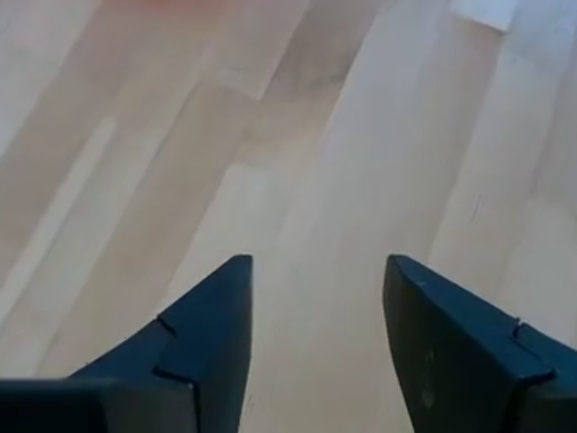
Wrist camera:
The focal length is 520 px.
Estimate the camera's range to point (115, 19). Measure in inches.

14.4

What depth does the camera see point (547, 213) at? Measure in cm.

33.7

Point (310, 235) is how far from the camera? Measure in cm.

32.7

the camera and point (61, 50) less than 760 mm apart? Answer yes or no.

Yes.

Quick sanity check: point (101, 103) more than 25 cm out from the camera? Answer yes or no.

Yes.

